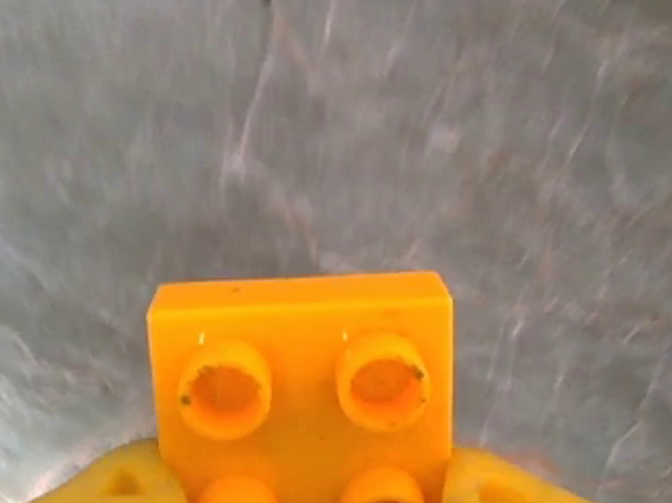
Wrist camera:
Which is nearer to the camera, would you say: the surface at [86, 72] or the surface at [522, 404]?
The surface at [86, 72].
Which is nearer to the camera, would you say: the surface at [323, 333] or the surface at [96, 376]?
The surface at [323, 333].
Which is nearer to the camera, would you say: the surface at [303, 307] or the surface at [126, 161]?
The surface at [303, 307].
What's the distance to the surface at [132, 163] from the camera position?
0.136m.
How far do you reckon the surface at [522, 404] is from the surface at [126, 161]?
0.089m.
